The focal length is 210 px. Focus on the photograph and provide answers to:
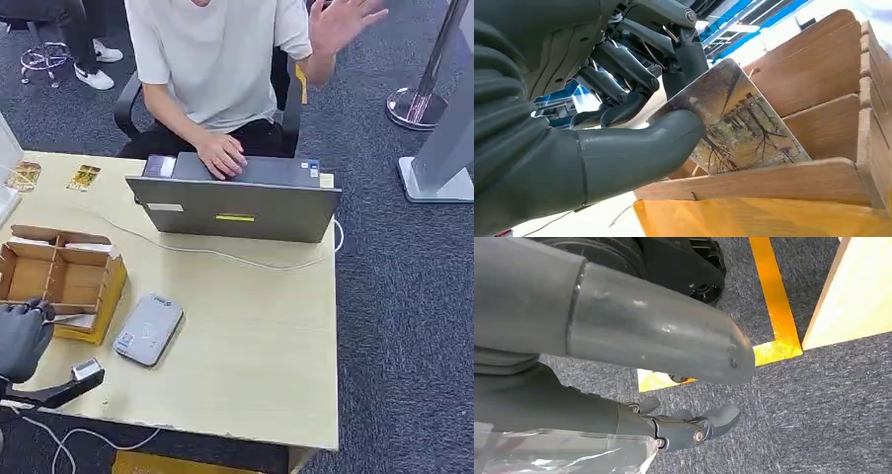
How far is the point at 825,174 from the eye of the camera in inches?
3.35

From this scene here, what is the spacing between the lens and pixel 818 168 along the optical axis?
0.281ft

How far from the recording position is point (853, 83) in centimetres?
17.8
